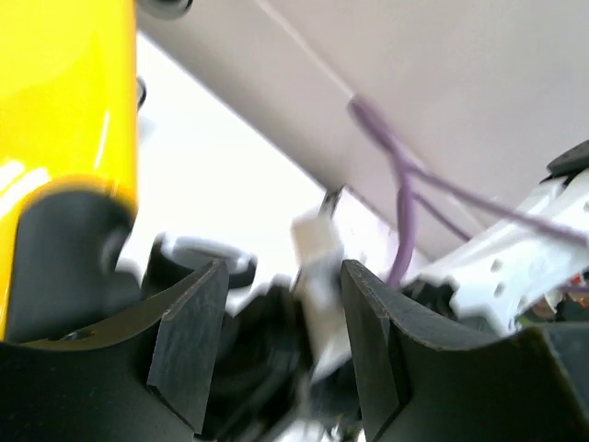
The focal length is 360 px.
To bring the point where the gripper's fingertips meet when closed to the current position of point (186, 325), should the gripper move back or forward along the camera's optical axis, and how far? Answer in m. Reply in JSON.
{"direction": "back", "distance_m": 0.054}

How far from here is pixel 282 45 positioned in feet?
1.726

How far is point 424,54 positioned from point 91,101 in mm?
461

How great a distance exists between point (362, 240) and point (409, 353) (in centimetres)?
55.6

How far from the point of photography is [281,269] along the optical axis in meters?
0.478

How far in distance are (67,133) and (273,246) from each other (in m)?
0.362

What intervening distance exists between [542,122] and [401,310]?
0.551m

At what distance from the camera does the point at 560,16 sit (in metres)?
0.420

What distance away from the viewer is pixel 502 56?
463 mm

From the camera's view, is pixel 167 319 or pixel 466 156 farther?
pixel 466 156

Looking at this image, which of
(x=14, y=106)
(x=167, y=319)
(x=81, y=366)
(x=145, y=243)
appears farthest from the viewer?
(x=145, y=243)

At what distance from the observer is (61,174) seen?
13.1 centimetres

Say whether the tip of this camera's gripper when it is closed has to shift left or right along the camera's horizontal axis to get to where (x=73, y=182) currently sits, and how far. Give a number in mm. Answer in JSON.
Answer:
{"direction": "left", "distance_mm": 78}

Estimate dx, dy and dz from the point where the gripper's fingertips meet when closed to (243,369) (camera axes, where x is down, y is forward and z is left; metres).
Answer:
(0.062, 0.046, 0.023)

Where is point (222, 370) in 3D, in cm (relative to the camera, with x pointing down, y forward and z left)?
(8.2, 20.3, 4.2)

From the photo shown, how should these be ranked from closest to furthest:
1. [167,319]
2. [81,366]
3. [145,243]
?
[81,366], [167,319], [145,243]

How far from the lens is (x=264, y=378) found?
18.8cm

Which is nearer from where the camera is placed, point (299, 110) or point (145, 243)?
point (145, 243)

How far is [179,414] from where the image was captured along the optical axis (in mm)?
90

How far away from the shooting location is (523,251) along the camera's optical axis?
0.907 feet

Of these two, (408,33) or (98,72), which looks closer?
(98,72)

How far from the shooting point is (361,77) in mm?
530

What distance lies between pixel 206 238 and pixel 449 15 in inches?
16.14

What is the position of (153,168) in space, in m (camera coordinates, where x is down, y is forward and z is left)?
(-0.068, 0.427, 0.171)

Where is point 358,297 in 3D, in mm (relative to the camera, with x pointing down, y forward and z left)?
(22, 110, -19)

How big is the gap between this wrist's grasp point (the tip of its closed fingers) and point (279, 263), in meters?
0.334

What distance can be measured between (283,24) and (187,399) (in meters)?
0.528
